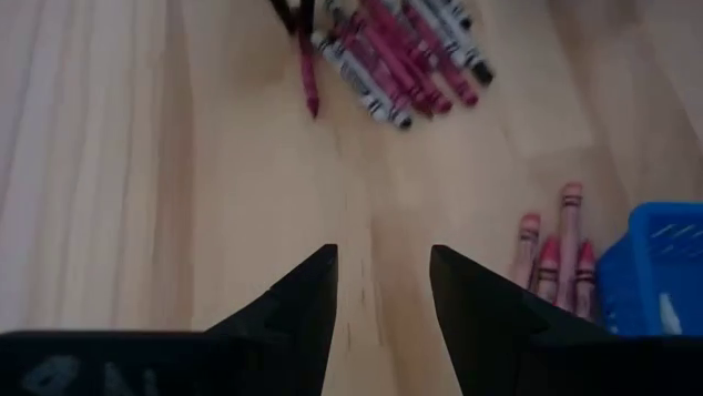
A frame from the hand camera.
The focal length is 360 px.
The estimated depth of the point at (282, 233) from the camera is 21.4 cm.
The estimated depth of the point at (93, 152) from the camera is 25.2 cm.
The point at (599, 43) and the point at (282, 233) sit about 22.7 cm from each other.
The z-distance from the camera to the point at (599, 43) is 21.9 cm.
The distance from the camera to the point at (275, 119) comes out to 23.8 cm.
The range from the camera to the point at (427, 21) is 23.5 cm.
